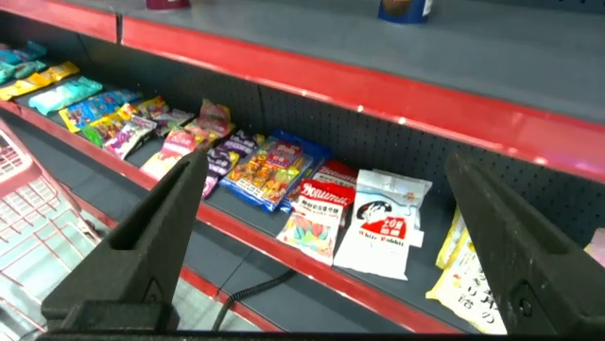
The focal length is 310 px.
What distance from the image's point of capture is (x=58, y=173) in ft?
4.570

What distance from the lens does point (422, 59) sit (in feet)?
1.054

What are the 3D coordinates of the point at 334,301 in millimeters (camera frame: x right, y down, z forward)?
(93, 399, 971)

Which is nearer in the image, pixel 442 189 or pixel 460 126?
pixel 460 126

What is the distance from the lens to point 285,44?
353 mm

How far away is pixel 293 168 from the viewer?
76.7 cm

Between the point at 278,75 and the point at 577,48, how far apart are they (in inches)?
12.99

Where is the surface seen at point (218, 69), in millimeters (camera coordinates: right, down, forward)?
(-107, -129, 392)

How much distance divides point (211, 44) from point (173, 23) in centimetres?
7.6

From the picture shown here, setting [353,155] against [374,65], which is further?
[353,155]

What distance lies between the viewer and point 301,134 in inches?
33.66

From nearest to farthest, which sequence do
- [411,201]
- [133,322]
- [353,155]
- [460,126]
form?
1. [133,322]
2. [460,126]
3. [411,201]
4. [353,155]

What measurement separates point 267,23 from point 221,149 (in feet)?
1.620

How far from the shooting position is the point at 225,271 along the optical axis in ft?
3.459

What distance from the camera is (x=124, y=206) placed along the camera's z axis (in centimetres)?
125.3

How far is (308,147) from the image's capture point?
0.817m

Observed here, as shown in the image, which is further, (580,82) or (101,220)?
(101,220)

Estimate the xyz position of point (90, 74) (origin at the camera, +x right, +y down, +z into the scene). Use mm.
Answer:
(-868, -399, 1257)

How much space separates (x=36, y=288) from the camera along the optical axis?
1.138 meters

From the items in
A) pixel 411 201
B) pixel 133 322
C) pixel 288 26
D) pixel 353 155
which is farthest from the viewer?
pixel 353 155

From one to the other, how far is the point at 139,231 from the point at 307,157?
0.712 metres

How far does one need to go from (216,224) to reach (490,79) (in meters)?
0.616

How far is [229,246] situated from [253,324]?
27.0cm
